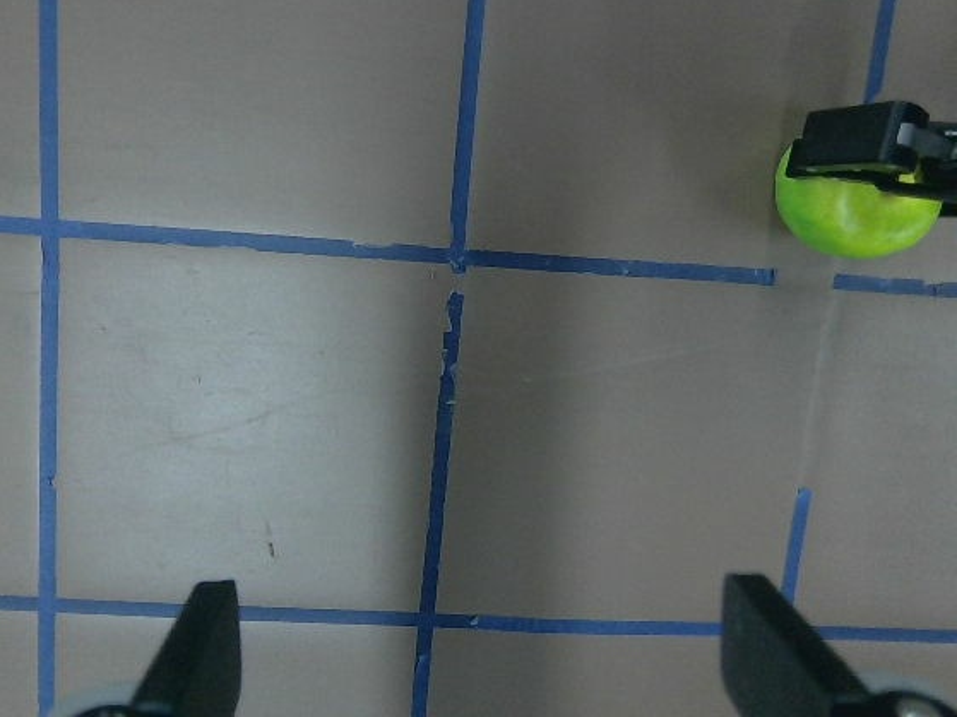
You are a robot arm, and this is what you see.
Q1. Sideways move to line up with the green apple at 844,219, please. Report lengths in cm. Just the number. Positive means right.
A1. 21.7

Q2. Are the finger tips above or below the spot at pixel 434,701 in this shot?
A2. above

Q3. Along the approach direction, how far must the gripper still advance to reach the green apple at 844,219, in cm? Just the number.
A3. 27.7

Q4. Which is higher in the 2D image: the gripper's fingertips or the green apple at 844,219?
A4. the green apple at 844,219

